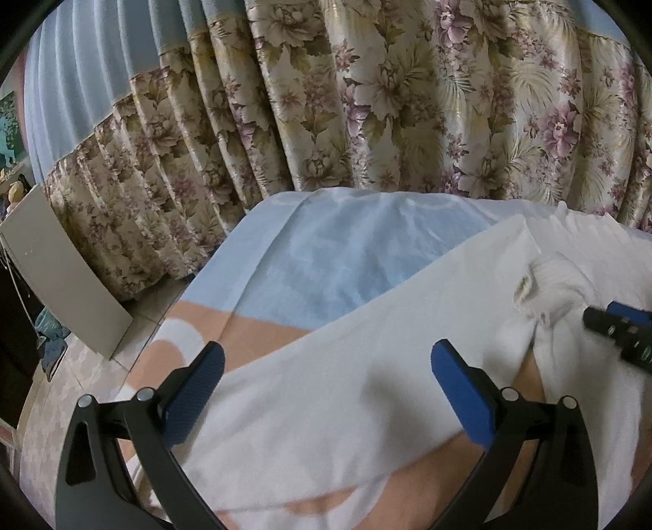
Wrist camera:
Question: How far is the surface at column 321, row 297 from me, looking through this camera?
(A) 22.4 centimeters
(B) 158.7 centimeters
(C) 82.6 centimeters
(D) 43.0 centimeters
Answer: A

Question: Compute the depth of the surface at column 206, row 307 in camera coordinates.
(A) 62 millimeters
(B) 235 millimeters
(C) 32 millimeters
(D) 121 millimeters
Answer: B

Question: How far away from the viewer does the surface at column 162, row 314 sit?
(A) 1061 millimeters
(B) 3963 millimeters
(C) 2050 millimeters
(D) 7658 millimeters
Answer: A

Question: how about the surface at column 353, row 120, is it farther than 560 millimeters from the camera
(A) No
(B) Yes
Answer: A

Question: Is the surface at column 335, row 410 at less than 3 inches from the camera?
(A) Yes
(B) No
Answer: B

